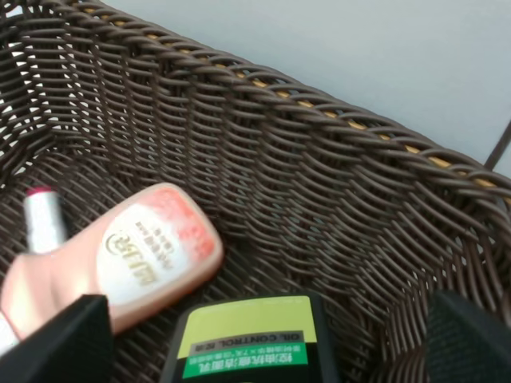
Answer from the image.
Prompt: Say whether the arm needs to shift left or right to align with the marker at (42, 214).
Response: left

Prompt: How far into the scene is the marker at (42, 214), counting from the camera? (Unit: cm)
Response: 26.2

